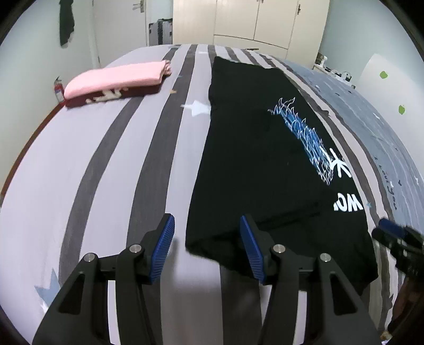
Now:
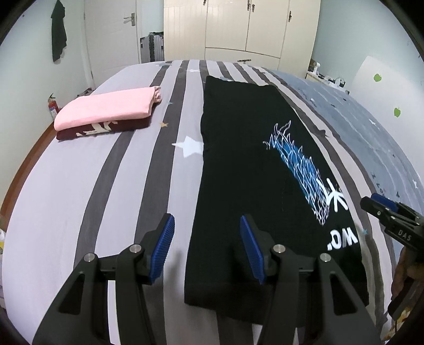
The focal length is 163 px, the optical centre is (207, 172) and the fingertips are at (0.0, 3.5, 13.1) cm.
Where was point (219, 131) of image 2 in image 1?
[226, 98]
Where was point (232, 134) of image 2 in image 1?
[239, 101]
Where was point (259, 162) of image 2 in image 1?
[264, 123]
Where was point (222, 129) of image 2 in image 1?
[229, 96]
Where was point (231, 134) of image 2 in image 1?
[237, 100]
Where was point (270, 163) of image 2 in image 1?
[275, 127]
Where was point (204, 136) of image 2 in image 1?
[212, 101]
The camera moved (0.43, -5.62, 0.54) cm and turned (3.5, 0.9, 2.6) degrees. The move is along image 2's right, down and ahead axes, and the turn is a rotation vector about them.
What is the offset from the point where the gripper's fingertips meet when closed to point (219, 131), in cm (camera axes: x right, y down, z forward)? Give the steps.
Match in image 1: (226, 98)
Lens distortion: too large to triangulate
Depth ≈ 31.5 cm
Right of the camera ≈ 2.2 cm
Down from the camera ≈ -8.1 cm
Offset = (right, down, depth) - fingertips = (2.2, -8.1, 31.5) - (0.0, 3.5, 13.1) = (2.2, -11.6, 18.4) cm
Would the fingertips close on that exact spot? no
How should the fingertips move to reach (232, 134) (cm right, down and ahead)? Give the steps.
Match in image 1: (239, 101)
Lens distortion: too large to triangulate
Depth ≈ 31.1 cm
Right of the camera ≈ 4.9 cm
Down from the camera ≈ -7.4 cm
Offset = (right, down, depth) - fingertips = (4.9, -7.4, 31.1) - (0.0, 3.5, 13.1) = (4.9, -10.9, 18.0) cm
Would the fingertips close on that exact spot? no
